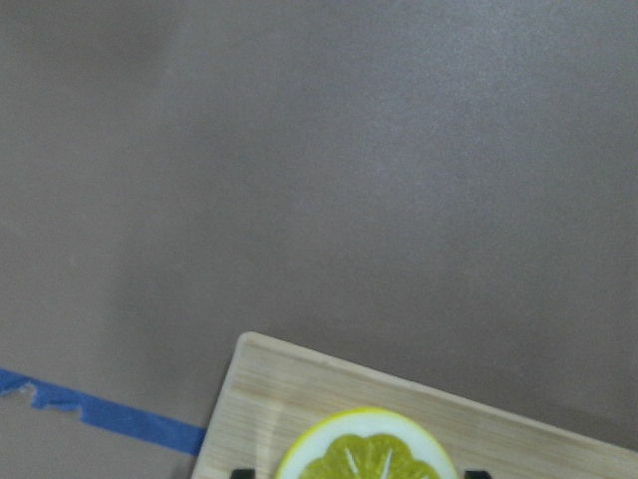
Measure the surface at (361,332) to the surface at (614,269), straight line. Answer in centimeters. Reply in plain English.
About 11.0 cm.
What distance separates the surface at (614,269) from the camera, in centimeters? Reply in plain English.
That's 19.3 cm.
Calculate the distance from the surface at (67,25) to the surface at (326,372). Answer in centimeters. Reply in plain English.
Best guess: 19.2 cm.
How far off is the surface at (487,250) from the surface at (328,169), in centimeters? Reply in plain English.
Estimated: 7.6 cm.
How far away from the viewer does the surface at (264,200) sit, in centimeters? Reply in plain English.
Its depth is about 19.5 cm.
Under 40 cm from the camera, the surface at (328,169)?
yep
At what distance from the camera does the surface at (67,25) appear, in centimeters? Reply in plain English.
Roughly 20.8 cm from the viewpoint.
